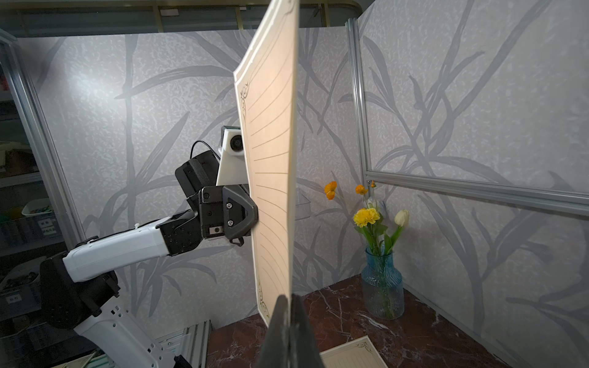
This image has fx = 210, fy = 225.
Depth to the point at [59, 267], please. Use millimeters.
Maybe 336 millimeters.
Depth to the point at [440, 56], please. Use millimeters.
Maybe 524 millimeters.
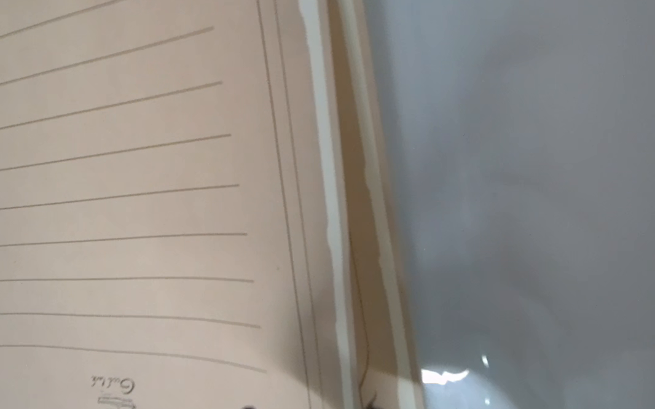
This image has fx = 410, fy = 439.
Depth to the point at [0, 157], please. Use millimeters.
Maybe 124 millimeters.
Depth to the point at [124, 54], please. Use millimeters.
Maybe 103 millimeters.
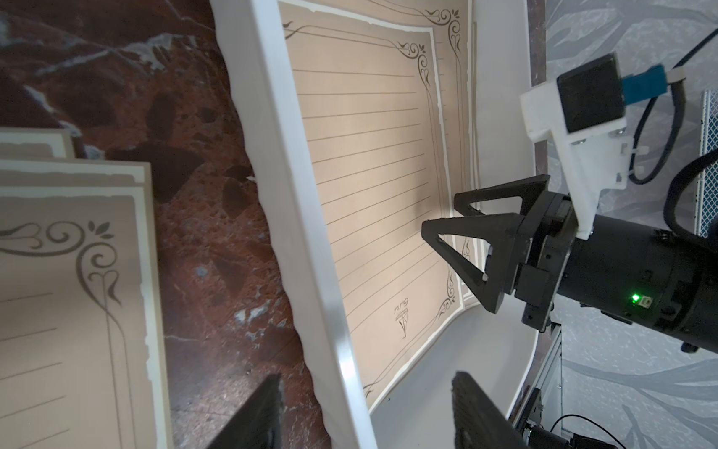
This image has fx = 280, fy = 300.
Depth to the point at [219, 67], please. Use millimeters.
Maybe 139 millimeters.
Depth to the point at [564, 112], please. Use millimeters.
Maybe 158 millimeters.
